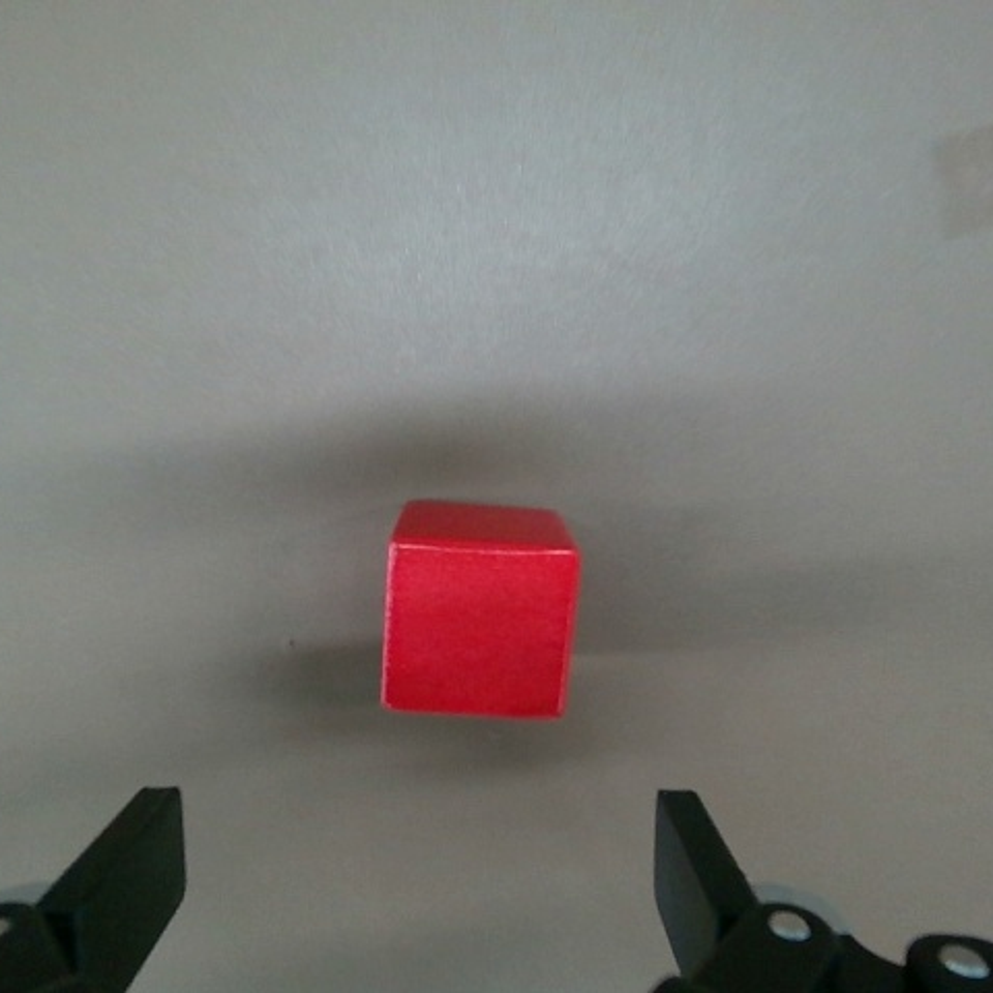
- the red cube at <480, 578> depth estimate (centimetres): 21.2
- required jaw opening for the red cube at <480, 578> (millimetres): 51
